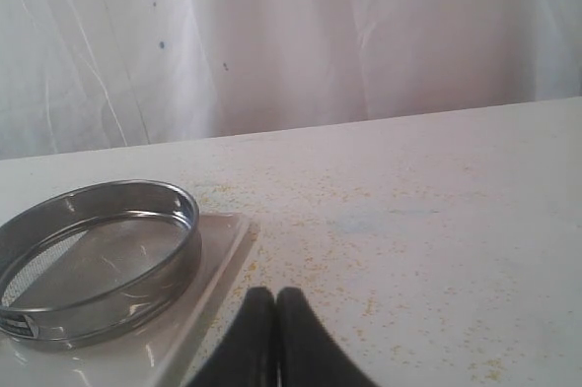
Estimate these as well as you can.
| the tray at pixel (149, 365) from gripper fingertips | 27 cm |
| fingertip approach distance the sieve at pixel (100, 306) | 22 cm |
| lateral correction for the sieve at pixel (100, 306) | 12 cm to the left |
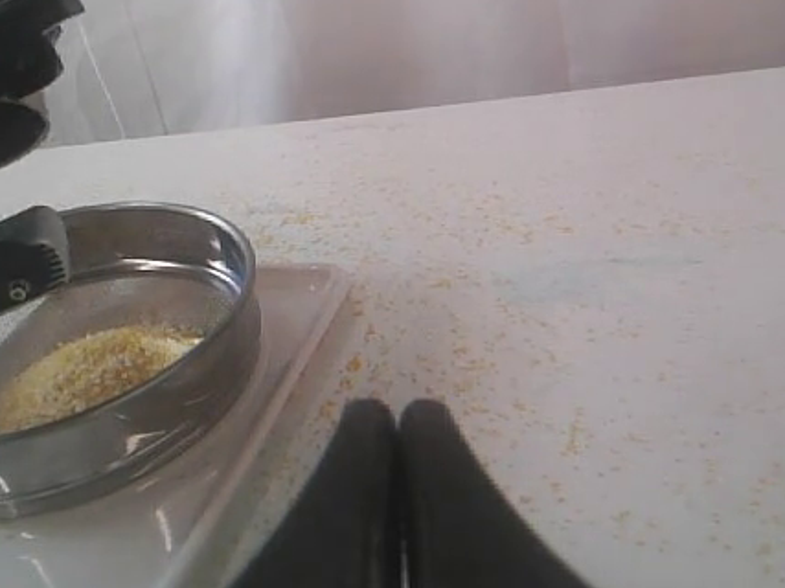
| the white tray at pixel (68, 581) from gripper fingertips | 29 cm |
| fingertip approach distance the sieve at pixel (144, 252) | 41 cm |
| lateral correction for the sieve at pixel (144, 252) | 14 cm to the left |
